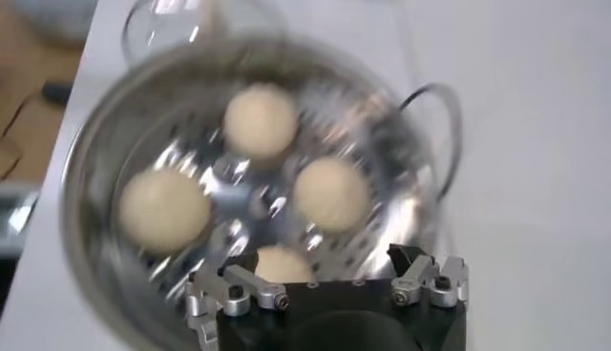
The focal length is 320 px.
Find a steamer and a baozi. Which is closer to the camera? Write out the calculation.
Steamer: at (95, 162), depth ~ 25.7 cm
Baozi: at (260, 119), depth ~ 29.8 cm
Depths: 25.7 < 29.8
Closer: steamer
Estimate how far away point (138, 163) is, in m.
0.304
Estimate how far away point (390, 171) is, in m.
0.313
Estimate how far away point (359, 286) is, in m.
0.161
